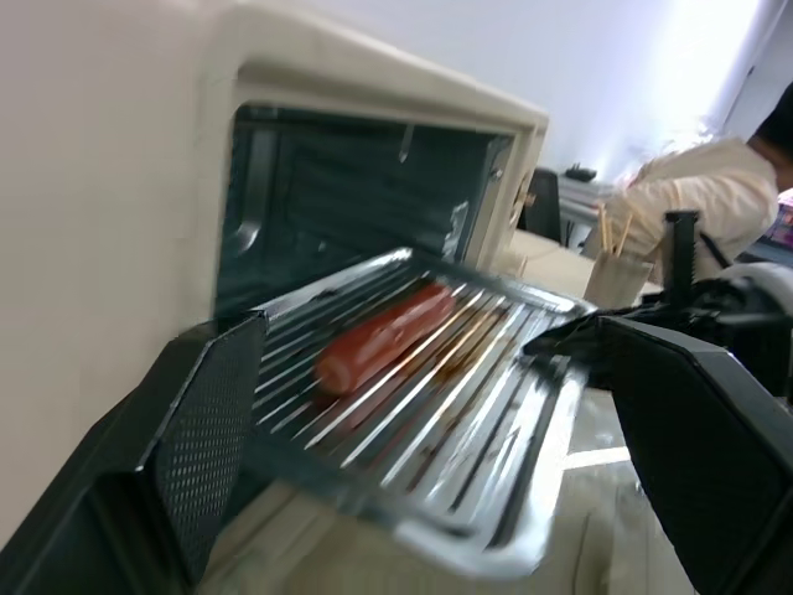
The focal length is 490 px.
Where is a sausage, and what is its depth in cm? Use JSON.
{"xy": [369, 346], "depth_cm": 24.2}
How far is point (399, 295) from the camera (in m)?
0.333
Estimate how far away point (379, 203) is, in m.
0.386
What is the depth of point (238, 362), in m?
0.089
